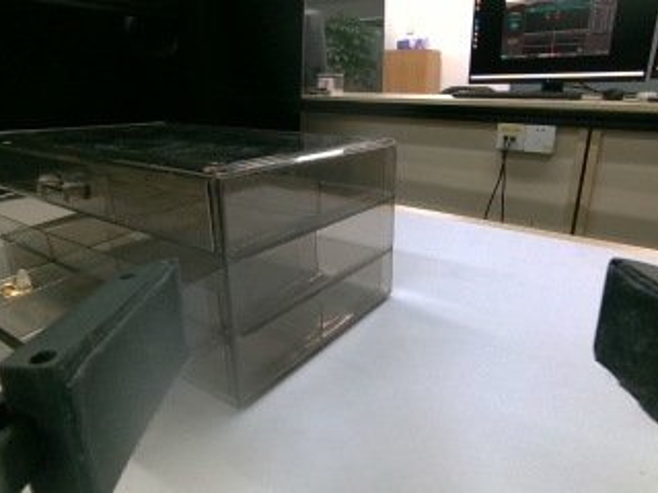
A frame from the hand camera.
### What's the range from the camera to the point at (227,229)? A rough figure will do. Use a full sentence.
The distance between the lens and the point at (227,229) is 19 cm.

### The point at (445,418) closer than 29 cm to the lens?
Yes

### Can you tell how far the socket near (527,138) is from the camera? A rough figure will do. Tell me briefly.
The depth at the socket near (527,138) is 114 cm.

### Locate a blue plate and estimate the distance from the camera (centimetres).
I'd need a view that shows the blue plate, and this one doesn't.

